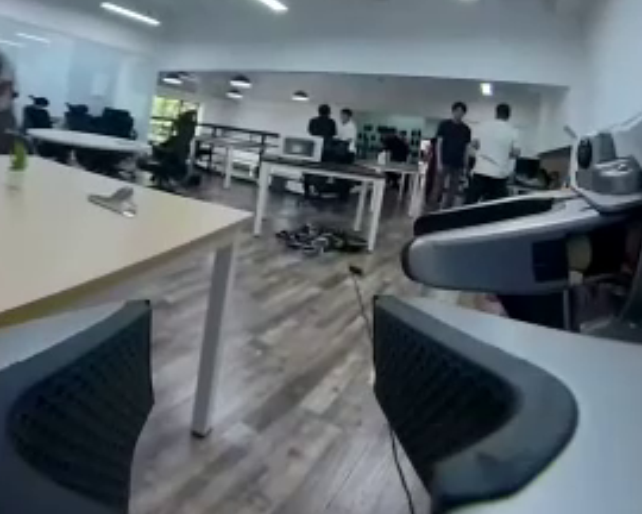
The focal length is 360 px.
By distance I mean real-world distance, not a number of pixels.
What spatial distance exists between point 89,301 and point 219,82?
18.614 ft

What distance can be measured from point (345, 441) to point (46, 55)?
231.31 inches

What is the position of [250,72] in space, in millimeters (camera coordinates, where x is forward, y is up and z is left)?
(5167, 2923, 1105)

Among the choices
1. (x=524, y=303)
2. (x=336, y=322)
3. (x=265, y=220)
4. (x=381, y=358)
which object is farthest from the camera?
(x=265, y=220)

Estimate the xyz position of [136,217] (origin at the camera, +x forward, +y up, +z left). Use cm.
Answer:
(77.3, 7.2, 42.3)

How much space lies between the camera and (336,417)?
1426 millimetres

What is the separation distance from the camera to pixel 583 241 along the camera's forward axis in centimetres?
15.8

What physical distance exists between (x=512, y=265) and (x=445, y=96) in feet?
19.078

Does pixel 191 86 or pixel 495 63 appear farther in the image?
pixel 191 86

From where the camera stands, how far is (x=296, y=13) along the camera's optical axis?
15.932 feet

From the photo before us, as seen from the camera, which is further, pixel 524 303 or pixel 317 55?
pixel 317 55

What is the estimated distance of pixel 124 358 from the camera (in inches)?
2.95

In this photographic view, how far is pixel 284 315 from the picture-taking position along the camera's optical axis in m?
2.130

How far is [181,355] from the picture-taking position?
1.550 m

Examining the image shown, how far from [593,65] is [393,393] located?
17.622 feet

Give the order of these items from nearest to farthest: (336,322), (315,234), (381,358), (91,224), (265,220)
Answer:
1. (381,358)
2. (91,224)
3. (336,322)
4. (315,234)
5. (265,220)

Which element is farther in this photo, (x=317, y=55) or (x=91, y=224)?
(x=317, y=55)

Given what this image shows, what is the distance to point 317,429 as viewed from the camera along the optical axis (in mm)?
1350

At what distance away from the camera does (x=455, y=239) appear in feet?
0.598

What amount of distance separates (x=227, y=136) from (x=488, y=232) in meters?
5.580

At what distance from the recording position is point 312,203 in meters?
5.334

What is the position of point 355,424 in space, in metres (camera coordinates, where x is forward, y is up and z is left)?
(1.402, -0.630, -0.135)

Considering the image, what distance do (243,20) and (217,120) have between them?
70.93 inches
